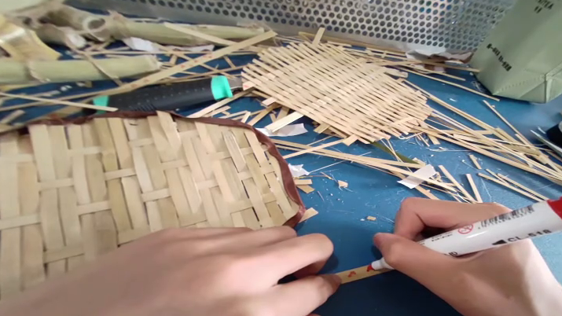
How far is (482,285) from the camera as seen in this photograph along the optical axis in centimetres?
9.3

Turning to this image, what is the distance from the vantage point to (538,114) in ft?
1.05

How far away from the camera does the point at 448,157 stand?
0.810ft

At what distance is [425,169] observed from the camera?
0.22m

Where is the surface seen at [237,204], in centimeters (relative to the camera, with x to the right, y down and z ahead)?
(-3.1, 4.7, 19.2)

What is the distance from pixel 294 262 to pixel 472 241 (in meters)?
0.09

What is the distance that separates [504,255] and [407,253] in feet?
0.16

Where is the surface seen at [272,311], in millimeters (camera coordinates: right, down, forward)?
(-4, 73, 82)

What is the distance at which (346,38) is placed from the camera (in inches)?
16.14

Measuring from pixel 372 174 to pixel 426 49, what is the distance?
1.150 ft

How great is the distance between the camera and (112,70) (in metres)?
0.30

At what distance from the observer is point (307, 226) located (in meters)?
0.19

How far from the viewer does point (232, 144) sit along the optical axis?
0.747ft

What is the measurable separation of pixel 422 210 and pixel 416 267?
4.3cm

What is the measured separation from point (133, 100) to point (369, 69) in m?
0.28

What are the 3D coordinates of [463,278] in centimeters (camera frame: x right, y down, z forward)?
(9.0, 7.9, 9.7)

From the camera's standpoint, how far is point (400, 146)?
258 millimetres

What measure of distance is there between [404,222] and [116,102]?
269 mm
